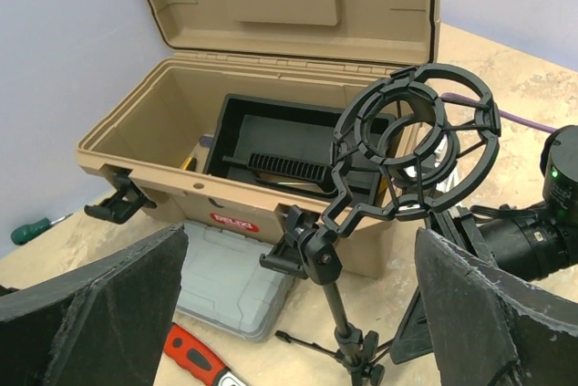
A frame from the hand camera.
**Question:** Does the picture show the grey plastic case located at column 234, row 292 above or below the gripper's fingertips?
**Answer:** below

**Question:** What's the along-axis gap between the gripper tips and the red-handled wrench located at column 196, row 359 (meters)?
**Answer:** 0.066 m

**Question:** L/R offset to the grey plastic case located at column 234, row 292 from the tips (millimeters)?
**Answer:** left 102 mm

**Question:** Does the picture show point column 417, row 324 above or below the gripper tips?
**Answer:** below

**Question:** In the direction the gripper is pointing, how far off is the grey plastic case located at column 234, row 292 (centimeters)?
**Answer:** 13.3 cm

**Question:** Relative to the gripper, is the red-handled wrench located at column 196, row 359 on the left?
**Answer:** yes

